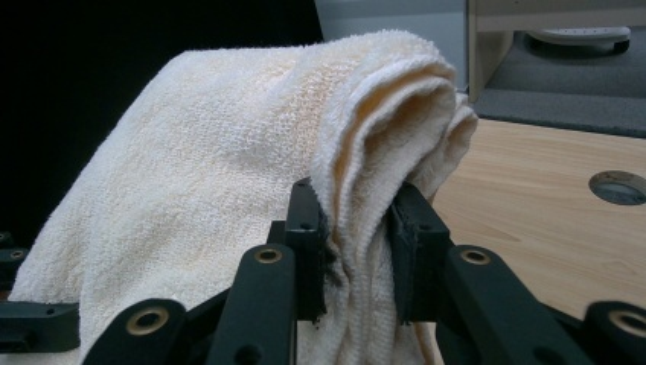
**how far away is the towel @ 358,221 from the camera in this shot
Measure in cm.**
about 9cm

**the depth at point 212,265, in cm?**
about 10cm

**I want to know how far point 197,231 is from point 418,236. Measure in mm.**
about 68mm

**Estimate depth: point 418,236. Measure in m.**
about 0.07m

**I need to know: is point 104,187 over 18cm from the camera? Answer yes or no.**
no

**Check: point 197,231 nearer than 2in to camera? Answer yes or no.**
no

